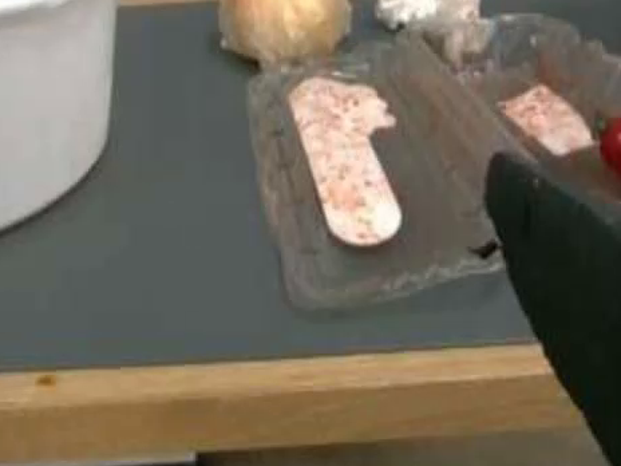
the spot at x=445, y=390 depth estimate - 26.1 centimetres
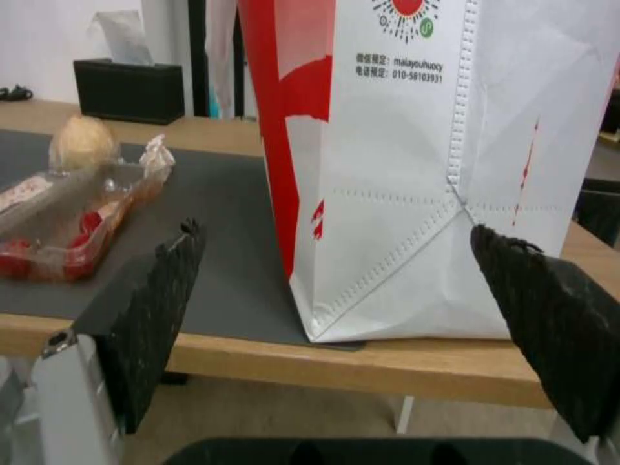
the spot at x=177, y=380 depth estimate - 120.7 centimetres
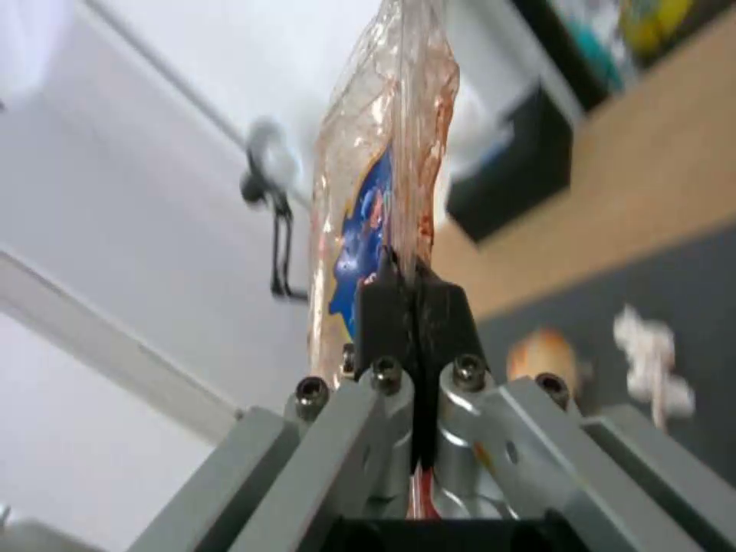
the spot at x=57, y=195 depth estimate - 96.8 centimetres
